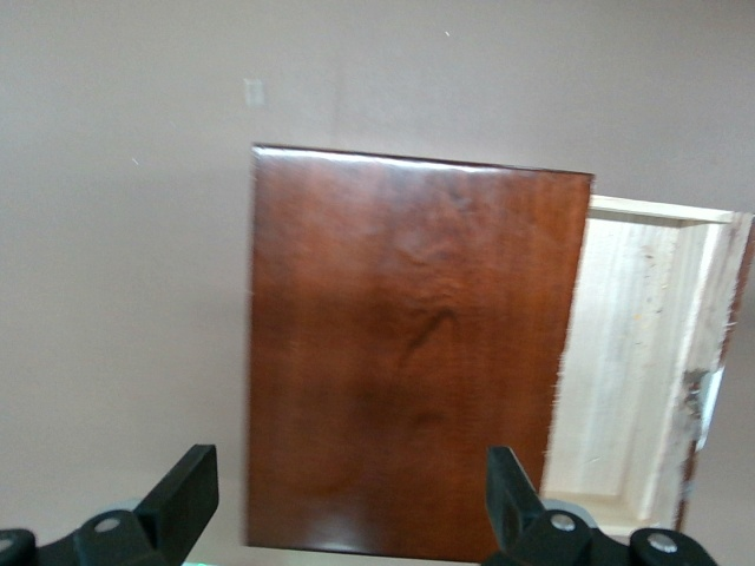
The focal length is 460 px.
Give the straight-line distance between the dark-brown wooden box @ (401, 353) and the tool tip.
Distance is 20.5 cm.
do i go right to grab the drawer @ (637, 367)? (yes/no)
yes
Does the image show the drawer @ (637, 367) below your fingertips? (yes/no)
No.
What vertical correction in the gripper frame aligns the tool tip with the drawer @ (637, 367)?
It's 4.5 cm down in the gripper's frame.
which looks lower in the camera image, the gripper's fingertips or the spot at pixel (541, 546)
In the camera image, the spot at pixel (541, 546) appears lower than the gripper's fingertips.
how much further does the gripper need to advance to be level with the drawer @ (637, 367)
29.9 cm forward.
